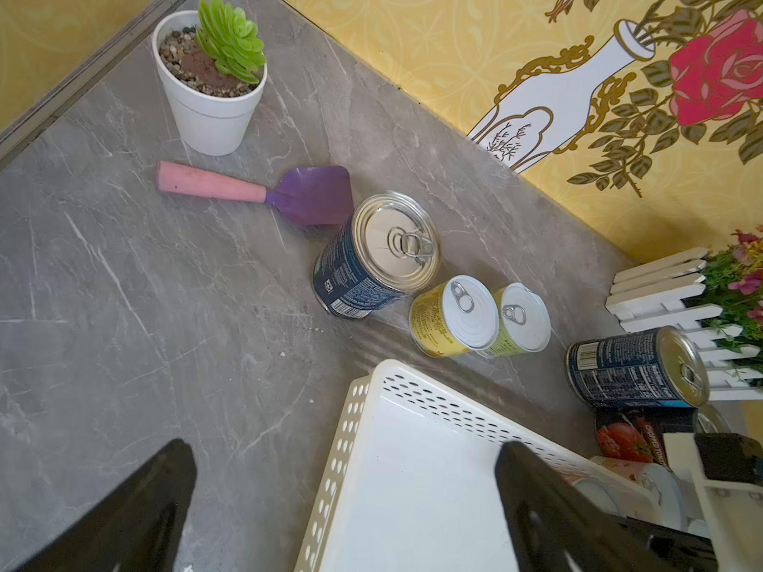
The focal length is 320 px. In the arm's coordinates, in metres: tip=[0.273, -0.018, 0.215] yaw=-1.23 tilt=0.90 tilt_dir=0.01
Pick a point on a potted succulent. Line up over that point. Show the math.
Potted succulent: pixel (211, 64)
Where the gripper would land: (248, 426)
Error right in the picture ≈ -0.069 m
Error up in the picture ≈ 0.274 m
Picture right, in the arm's axes = (cos(yaw), sin(yaw)) = (cos(-1.23), sin(-1.23)) = (0.334, -0.942)
Picture up, in the arm's axes = (-sin(yaw), cos(yaw)) = (0.942, 0.334)
Move = error right × picture right + error up × picture up = -0.069 × (0.334, -0.942) + 0.274 × (0.942, 0.334) = (0.235, 0.157) m
New position = tip + move = (0.273, -0.018) + (0.235, 0.157) = (0.508, 0.139) m
Length of the move = √(0.235² + 0.157²) = 0.283 m
Lined up to begin with (within 0.02 m)? 0.283 ≥ 0.02, so no
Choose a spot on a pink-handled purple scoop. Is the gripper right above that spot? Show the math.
Pink-handled purple scoop: pixel (310, 195)
Where the gripper would land: (248, 426)
Error right in the picture ≈ 0.045 m
Error up in the picture ≈ 0.225 m
Picture right, in the arm's axes = (cos(yaw), sin(yaw)) = (cos(-1.23), sin(-1.23)) = (0.334, -0.942)
Picture up, in the arm's axes = (-sin(yaw), cos(yaw)) = (0.942, 0.334)
Move = error right × picture right + error up × picture up = 0.045 × (0.334, -0.942) + 0.225 × (0.942, 0.334) = (0.227, 0.033) m
New position = tip + move = (0.273, -0.018) + (0.227, 0.033) = (0.500, 0.015) m
Length of the move = √(0.227² + 0.033²) = 0.229 m
Lined up (within 0.02 m)? 0.229 ≥ 0.02, so no
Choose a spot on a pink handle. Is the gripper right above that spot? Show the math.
Pink handle: pixel (180, 179)
Where the gripper would land: (248, 426)
Error right in the picture ≈ -0.084 m
Error up in the picture ≈ 0.195 m
Picture right, in the arm's axes = (cos(yaw), sin(yaw)) = (cos(-1.23), sin(-1.23)) = (0.334, -0.942)
Picture up, in the arm's axes = (-sin(yaw), cos(yaw)) = (0.942, 0.334)
Move = error right × picture right + error up × picture up = -0.084 × (0.334, -0.942) + 0.195 × (0.942, 0.334) = (0.156, 0.144) m
New position = tip + move = (0.273, -0.018) + (0.156, 0.144) = (0.429, 0.126) m
Length of the move = √(0.156² + 0.144²) = 0.212 m
Lined up (within 0.02 m)? 0.212 ≥ 0.02, so no
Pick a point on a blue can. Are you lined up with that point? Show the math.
Blue can: pixel (644, 368)
Where the gripper would land: (248, 426)
Error right in the picture ≈ 0.427 m
Error up in the picture ≈ 0.053 m
Picture right, in the arm's axes = (cos(yaw), sin(yaw)) = (cos(-1.23), sin(-1.23)) = (0.334, -0.942)
Picture up, in the arm's axes = (-sin(yaw), cos(yaw)) = (0.942, 0.334)
Move = error right × picture right + error up × picture up = 0.427 × (0.334, -0.942) + 0.053 × (0.942, 0.334) = (0.193, -0.385) m
New position = tip + move = (0.273, -0.018) + (0.193, -0.385) = (0.466, -0.403) m
Length of the move = √(0.193² + (-0.385)²) = 0.431 m
Lined up (within 0.02 m)? 0.431 ≥ 0.02, so no
